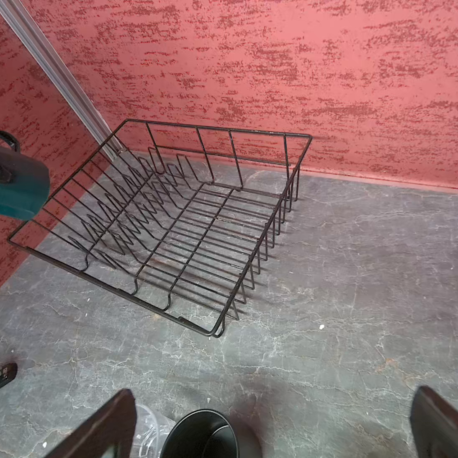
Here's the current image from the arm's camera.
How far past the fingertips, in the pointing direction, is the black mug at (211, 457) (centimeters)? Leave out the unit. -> 13.7
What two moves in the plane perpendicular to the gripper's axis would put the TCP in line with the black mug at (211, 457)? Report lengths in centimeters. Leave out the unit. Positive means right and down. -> [-7.2, 28.2]
